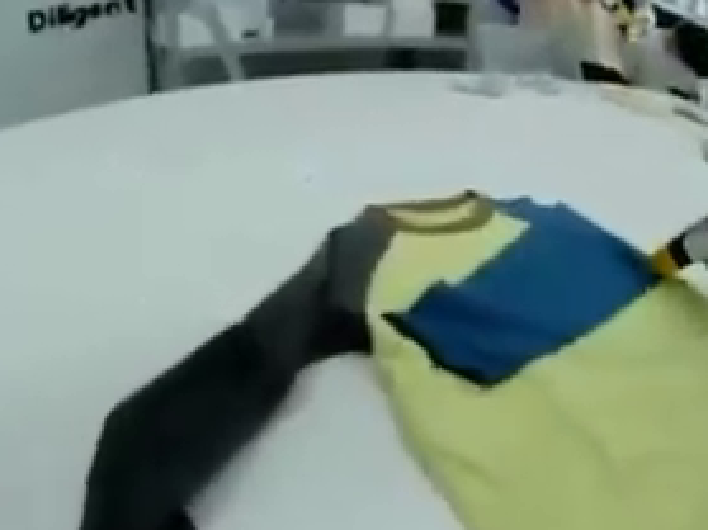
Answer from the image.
estimated 3D distance, the surface at (280, 310) to the surface at (323, 21)	2.62 m.
farther from lens, the surface at (399, 34) or the surface at (541, 391)	The surface at (399, 34).
farther object (the surface at (305, 368) | the surface at (331, 29))	The surface at (331, 29).
depth to the surface at (346, 16)	2.36 m.
distance from camera to the surface at (280, 310)	0.33 m.
est. distance the surface at (331, 29) to the surface at (399, 34)	0.33 m.
point-to-point distance the surface at (346, 16)–the surface at (305, 368)	2.39 m.
